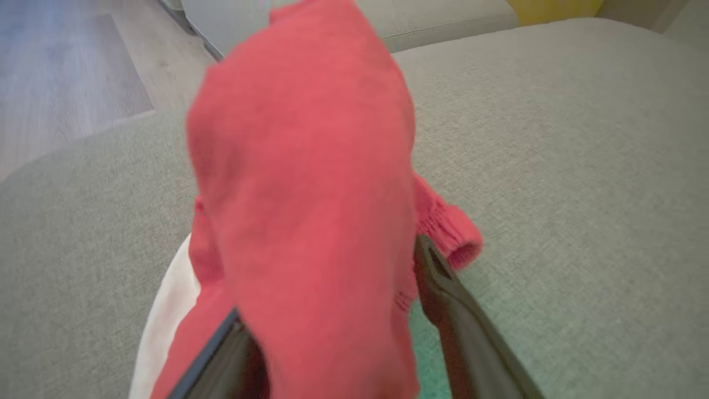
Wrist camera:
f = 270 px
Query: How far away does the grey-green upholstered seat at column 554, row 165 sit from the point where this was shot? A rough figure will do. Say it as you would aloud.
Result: twenty-two centimetres
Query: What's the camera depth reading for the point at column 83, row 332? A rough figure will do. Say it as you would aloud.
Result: thirteen centimetres
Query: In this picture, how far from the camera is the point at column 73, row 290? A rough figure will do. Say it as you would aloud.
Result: fourteen centimetres
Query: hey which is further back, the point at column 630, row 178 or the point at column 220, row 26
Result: the point at column 220, row 26
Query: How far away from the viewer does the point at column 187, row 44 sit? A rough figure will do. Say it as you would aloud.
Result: one hundred twenty-one centimetres
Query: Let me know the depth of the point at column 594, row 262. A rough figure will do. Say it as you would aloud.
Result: sixteen centimetres
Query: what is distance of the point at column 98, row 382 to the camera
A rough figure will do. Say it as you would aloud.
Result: eleven centimetres
